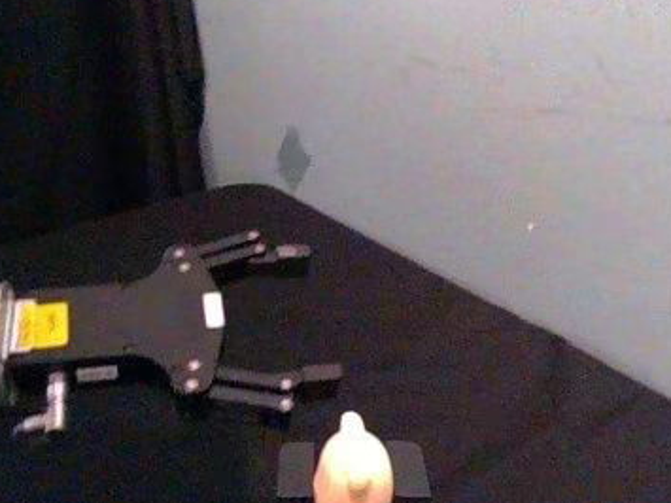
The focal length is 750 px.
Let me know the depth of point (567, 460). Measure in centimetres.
43.8 centimetres.

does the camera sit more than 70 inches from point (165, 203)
No.

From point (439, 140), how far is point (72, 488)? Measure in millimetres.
372 millimetres.

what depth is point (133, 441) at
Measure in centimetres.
47.1 centimetres.

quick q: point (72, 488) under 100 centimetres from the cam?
Yes.

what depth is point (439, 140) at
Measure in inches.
23.8 inches.

